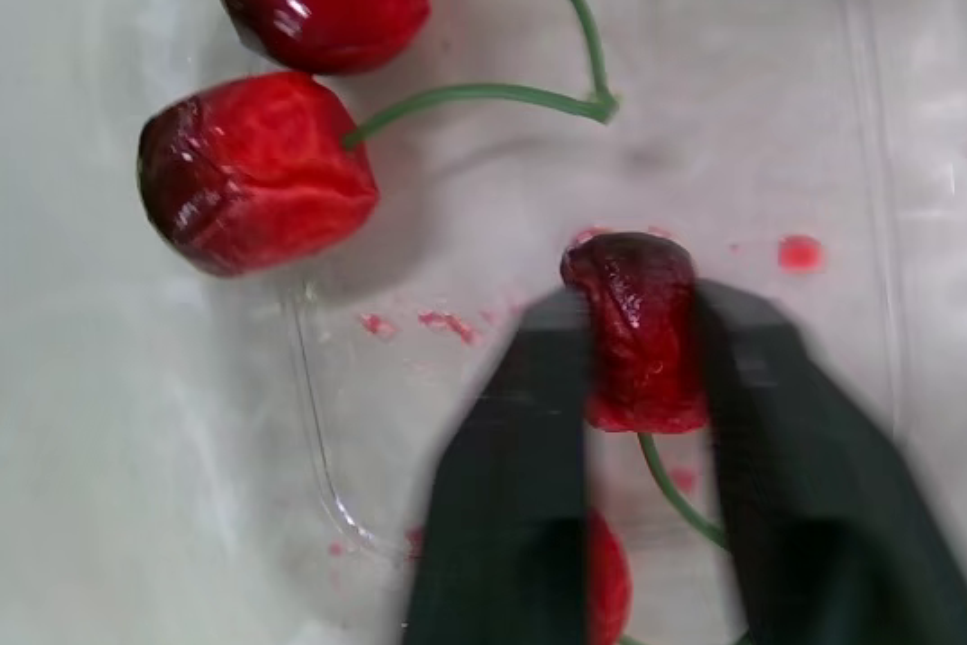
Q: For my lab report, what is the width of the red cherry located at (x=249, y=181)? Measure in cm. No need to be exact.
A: 3 cm
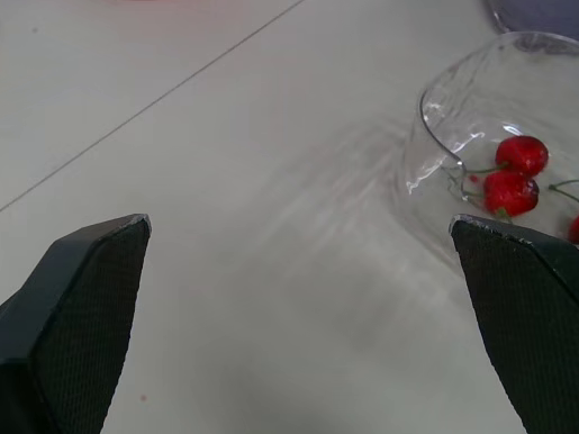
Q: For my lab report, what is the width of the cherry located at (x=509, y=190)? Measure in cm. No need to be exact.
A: 3 cm
